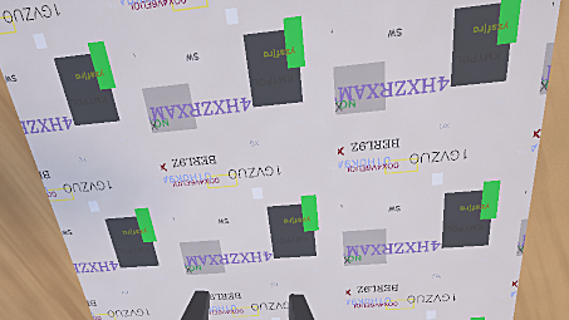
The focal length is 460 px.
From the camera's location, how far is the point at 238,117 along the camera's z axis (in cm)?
18.8

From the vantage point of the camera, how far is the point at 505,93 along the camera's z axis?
0.184 metres

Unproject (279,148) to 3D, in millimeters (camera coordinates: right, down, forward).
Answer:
(-2, -5, 194)

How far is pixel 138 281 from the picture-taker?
22.6 centimetres

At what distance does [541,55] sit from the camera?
0.582ft

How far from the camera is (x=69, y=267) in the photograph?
223 millimetres

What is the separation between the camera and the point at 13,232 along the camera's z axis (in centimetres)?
21.4

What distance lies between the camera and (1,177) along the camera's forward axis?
20.1 centimetres

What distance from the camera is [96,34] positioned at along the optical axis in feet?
0.566

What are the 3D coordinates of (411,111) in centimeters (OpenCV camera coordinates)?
(4.9, -1.9, 18.7)

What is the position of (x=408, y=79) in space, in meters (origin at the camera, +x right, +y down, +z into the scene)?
(0.047, -0.031, 0.181)

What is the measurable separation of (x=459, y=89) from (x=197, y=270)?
0.141 m

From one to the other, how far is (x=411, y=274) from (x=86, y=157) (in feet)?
0.516

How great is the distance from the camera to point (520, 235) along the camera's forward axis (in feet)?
0.697
